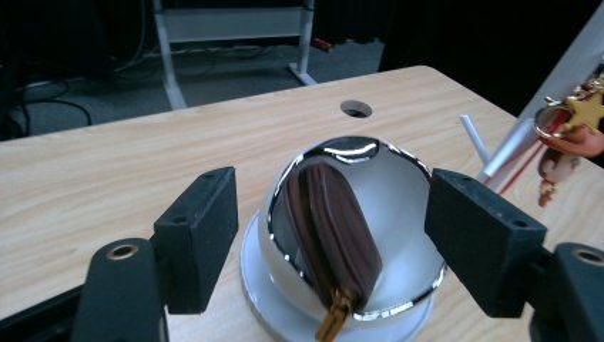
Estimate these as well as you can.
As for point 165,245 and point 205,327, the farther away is point 205,327.
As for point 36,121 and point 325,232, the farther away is point 36,121.
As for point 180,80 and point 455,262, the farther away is point 180,80.
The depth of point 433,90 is 55cm.
